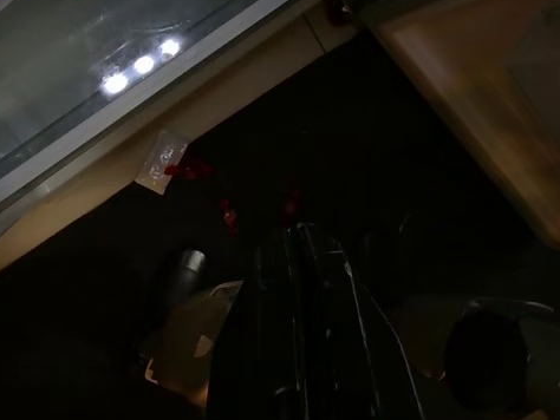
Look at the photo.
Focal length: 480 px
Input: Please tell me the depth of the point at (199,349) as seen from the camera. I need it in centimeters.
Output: 45.2cm
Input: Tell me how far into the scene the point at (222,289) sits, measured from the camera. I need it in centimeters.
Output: 56.2cm
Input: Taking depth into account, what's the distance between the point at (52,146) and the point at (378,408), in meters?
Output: 0.221m
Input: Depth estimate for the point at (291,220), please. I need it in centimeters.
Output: 73.3cm
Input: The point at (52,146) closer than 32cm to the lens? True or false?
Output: true
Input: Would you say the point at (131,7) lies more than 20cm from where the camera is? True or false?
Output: true
